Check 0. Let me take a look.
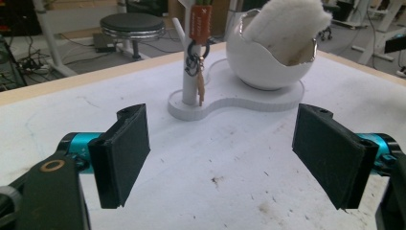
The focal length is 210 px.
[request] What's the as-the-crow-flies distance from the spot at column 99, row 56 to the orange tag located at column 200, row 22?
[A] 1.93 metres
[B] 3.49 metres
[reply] A
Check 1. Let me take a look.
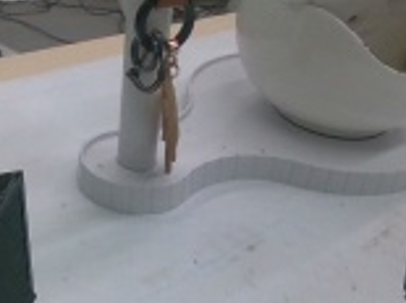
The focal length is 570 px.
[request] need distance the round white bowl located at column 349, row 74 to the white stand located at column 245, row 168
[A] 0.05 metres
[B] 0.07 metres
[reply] B
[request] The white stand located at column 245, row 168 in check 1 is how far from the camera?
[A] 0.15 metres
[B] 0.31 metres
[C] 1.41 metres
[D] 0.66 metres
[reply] B
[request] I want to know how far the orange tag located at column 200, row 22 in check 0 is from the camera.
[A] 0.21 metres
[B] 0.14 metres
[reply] A
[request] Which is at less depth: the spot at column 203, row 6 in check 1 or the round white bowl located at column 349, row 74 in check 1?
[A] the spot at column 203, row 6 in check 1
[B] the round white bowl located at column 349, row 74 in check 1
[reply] B
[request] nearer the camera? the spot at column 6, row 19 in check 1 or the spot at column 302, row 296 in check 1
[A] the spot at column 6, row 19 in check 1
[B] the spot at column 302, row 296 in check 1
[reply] B
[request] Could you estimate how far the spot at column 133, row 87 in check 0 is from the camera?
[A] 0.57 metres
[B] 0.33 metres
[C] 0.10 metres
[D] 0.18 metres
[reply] B
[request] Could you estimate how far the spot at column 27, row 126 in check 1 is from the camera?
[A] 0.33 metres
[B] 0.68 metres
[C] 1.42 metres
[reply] A
